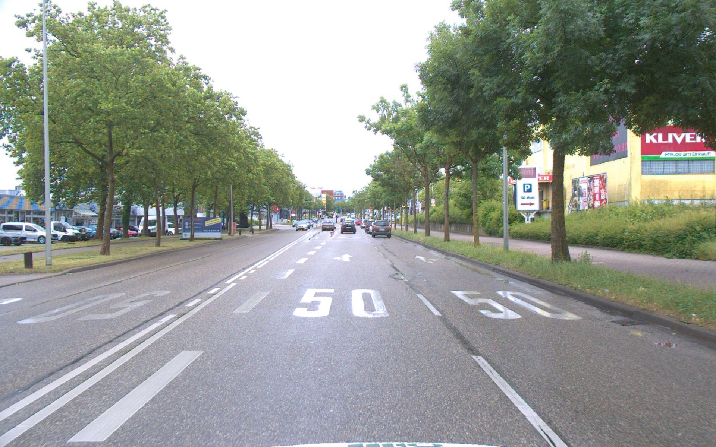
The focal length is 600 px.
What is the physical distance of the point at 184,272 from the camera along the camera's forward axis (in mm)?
18913

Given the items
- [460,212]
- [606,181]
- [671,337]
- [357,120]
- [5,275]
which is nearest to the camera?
[671,337]

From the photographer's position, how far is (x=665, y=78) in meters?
13.2

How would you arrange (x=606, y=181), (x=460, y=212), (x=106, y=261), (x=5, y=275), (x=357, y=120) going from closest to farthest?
1. (x=5, y=275)
2. (x=106, y=261)
3. (x=357, y=120)
4. (x=606, y=181)
5. (x=460, y=212)

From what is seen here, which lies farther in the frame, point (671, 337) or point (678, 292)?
point (678, 292)

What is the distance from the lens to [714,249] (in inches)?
757

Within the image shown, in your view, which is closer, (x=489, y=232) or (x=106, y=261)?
(x=106, y=261)

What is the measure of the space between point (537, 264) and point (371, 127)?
28.6 meters

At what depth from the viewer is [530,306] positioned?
11.0m

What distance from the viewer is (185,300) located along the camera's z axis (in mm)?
11663

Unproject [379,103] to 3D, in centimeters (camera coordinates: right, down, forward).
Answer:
(109, -797, 4315)

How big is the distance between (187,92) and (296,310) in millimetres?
20009

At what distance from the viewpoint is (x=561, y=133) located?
1422 cm

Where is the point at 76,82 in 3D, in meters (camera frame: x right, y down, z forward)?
(-12.80, -5.81, 26.80)

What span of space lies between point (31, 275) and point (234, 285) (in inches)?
383

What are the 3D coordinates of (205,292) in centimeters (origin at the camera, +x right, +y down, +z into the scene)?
(-335, 148, 1273)

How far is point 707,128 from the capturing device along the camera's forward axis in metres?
14.7

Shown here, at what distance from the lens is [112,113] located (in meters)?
25.8

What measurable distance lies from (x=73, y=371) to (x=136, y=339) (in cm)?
177

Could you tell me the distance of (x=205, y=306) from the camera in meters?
10.6

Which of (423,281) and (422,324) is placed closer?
(422,324)

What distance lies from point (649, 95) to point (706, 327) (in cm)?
720

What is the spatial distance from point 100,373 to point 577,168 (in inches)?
2245
